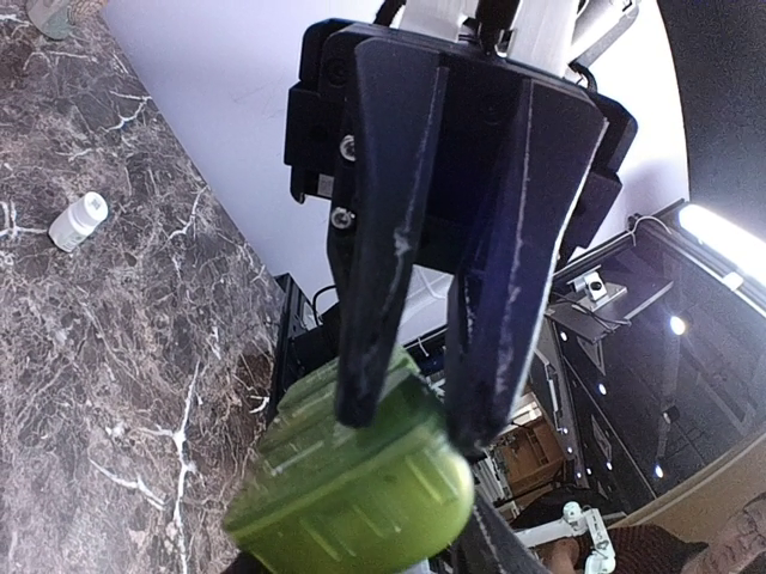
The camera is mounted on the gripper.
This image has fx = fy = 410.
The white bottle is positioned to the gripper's left.
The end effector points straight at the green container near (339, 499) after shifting 0.7 cm left and 3.4 cm up.
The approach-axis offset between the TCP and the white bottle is 19.0 cm.
